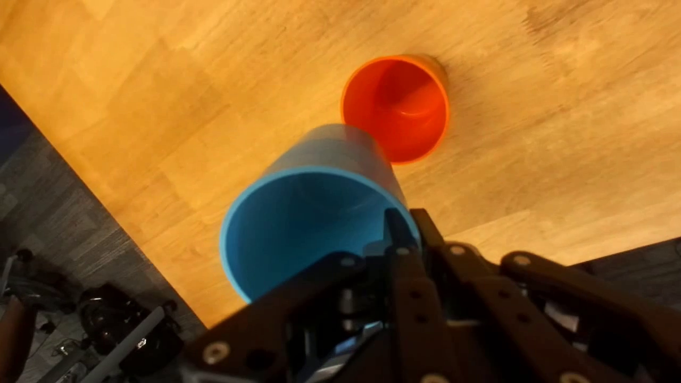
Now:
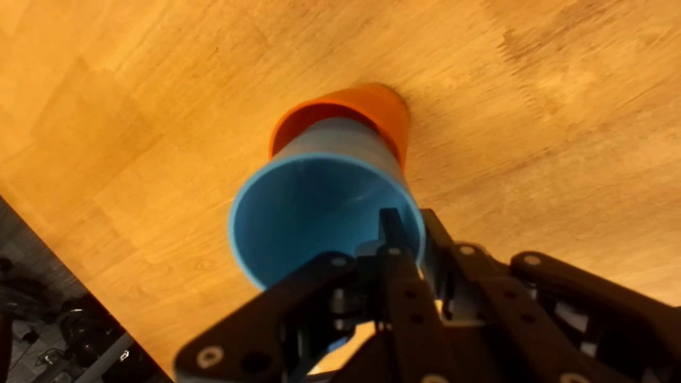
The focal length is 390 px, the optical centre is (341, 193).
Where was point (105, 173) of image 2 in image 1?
[172, 141]
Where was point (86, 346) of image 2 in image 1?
[105, 333]
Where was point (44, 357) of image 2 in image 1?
[60, 348]
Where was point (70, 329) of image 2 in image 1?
[90, 317]
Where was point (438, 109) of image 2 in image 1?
[472, 75]
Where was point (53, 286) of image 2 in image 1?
[72, 277]
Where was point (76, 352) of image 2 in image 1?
[95, 340]
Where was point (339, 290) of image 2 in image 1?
on the gripper
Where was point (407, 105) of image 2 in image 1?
[446, 71]
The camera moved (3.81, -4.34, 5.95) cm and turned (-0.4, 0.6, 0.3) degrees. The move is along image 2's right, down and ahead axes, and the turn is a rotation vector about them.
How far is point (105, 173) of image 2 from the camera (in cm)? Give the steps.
Same point in image 1: (172, 141)
Lens distortion: small
Corrected for the turn = (172, 141) rotated by (0.4, -0.6, -0.3) degrees = (167, 139)
Shift in x = 167 − 105 = 62 px
Pixels from centre = 167 − 341 = -174 px
Depth = (focal length × move right − pixels from centre × move ahead) ÷ shift = (390 × 3.81 − (-174) × 5.95) ÷ 62 = (1485.9 − (-1035.3)) ÷ 62 = 2521.2 ÷ 62 = 40.7 cm
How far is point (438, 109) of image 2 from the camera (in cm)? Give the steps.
Same point in image 1: (472, 75)
Lens distortion: small
Corrected for the turn = (472, 75) rotated by (0.4, -0.6, -0.3) degrees = (467, 72)
Shift in y = 72 − 109 = -37 px
Pixels from centre = 72 − 193 = -121 px
Depth = (focal length × move down − pixels from centre × move ahead) ÷ shift = (390 × (-4.34) − (-121) × 5.95) ÷ (-37) = (-1692.6 − (-719.95)) ÷ (-37) = -972.65 ÷ (-37) = 26.3 cm
